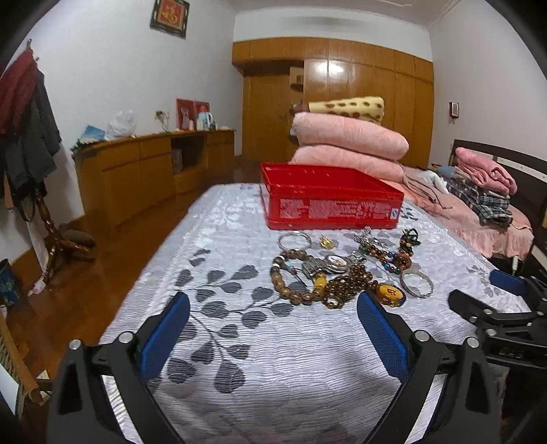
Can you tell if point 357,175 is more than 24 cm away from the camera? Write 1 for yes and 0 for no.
1

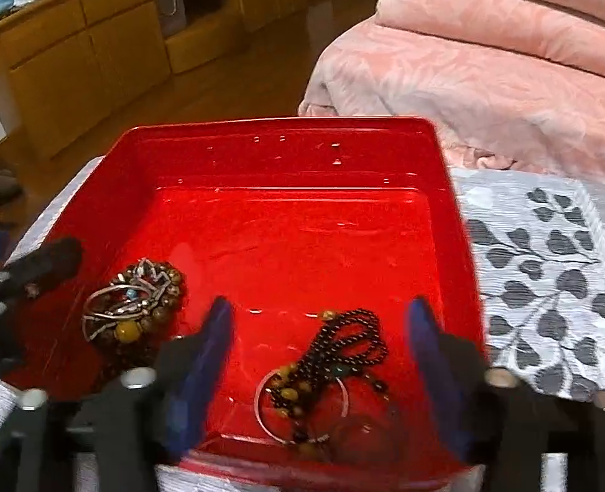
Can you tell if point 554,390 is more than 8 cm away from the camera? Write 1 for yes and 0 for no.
1

